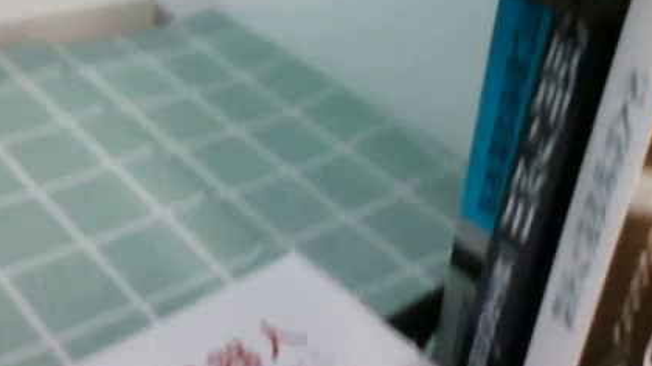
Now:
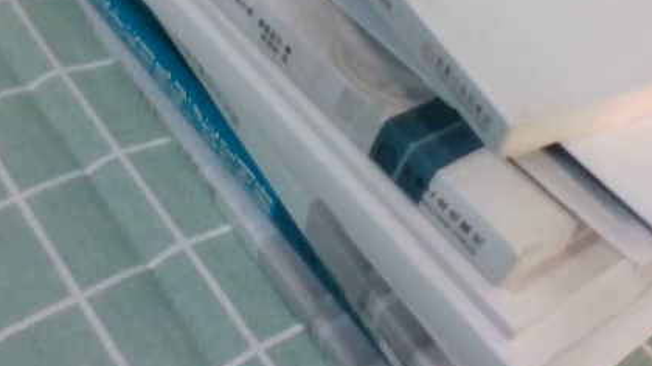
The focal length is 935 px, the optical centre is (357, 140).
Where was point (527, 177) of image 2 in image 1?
out of view
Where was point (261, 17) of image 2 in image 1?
out of view
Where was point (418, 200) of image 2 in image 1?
out of view
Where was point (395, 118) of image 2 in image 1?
out of view
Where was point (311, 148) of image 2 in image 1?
out of view
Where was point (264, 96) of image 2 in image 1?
out of view
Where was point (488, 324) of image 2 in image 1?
out of view
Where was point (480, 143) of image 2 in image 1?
out of view
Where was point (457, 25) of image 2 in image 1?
out of view
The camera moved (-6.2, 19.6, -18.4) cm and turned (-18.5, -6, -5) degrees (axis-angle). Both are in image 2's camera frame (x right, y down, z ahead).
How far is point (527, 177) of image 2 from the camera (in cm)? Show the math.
Same point in image 1: out of view, so can't triangulate
Estimated depth ≈ 21.7 cm
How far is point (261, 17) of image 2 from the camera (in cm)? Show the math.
Same point in image 1: out of view, so can't triangulate
Estimated depth ≈ 24.9 cm
